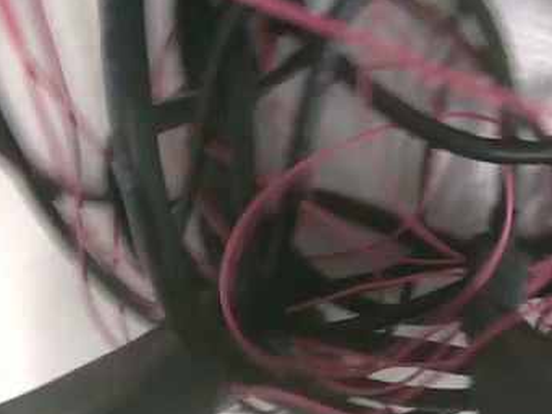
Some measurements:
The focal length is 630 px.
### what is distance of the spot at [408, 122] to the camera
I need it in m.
The camera is 0.122 m from the spot at [408, 122].

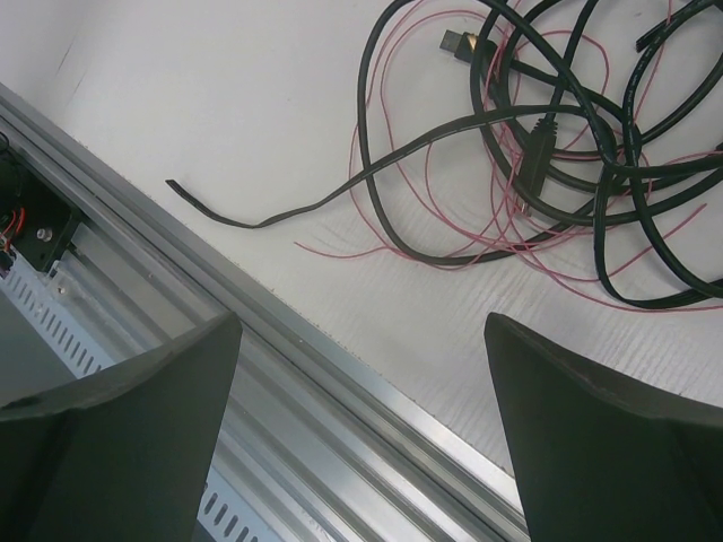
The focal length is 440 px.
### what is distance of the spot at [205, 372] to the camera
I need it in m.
The camera is 0.119 m from the spot at [205, 372].

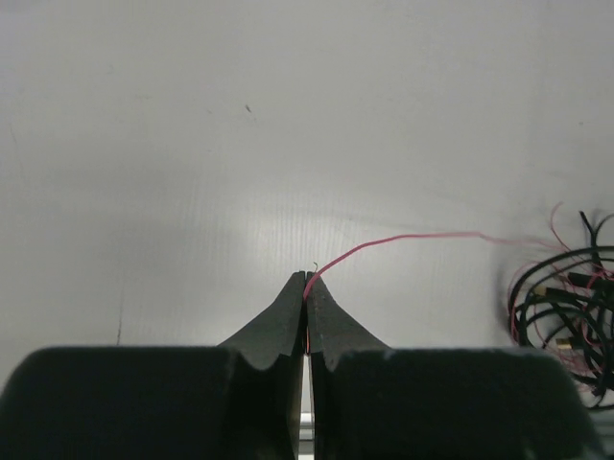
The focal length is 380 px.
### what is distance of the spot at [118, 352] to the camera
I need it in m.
The camera is 0.034 m from the spot at [118, 352].

